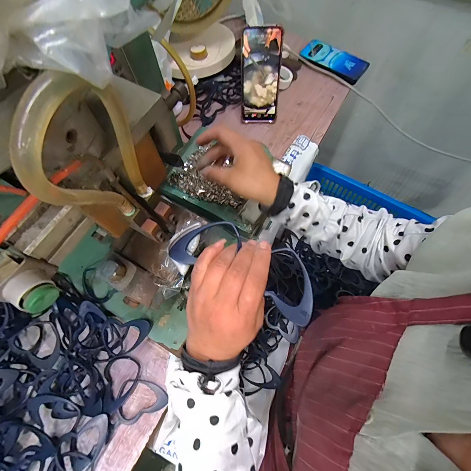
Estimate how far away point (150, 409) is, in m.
0.369
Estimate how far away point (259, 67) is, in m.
0.495
